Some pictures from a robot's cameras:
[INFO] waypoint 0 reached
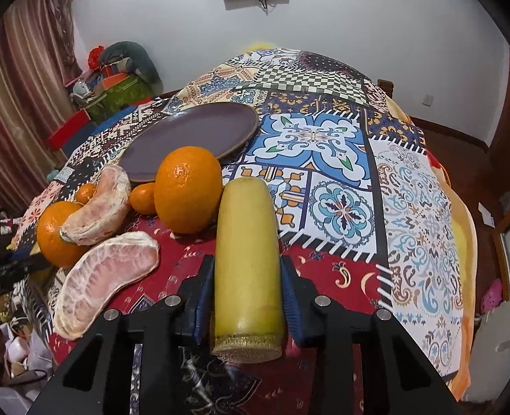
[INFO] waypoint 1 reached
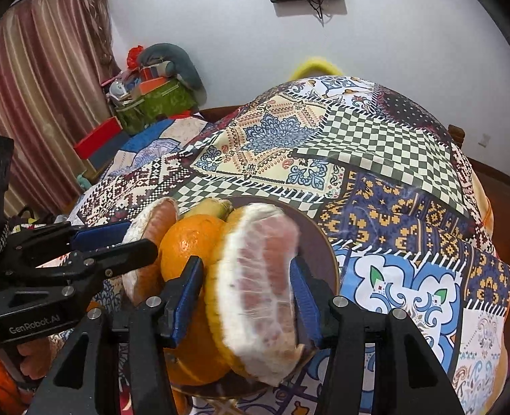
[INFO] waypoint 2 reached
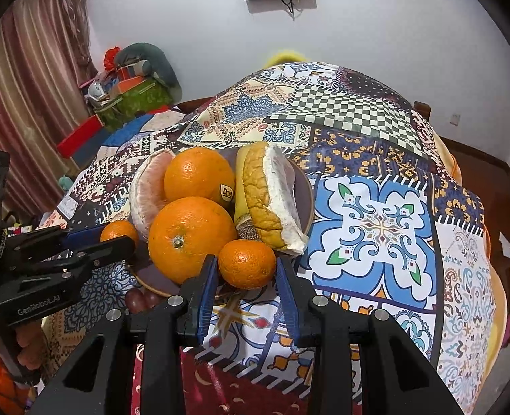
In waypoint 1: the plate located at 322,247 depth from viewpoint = 6.3 inches
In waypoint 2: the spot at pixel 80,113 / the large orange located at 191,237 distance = 74.8 inches
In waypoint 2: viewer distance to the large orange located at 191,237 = 4.8 inches
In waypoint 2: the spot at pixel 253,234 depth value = 5.8 inches
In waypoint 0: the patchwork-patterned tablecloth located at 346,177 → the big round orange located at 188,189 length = 5.6 inches
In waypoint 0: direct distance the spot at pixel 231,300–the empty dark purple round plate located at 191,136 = 9.5 inches
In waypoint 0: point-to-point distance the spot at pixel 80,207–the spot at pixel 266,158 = 7.7 inches
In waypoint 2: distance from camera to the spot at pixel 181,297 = 2.9 inches
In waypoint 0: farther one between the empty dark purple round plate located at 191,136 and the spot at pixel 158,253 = the empty dark purple round plate located at 191,136
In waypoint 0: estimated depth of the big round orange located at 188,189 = 4.9 inches
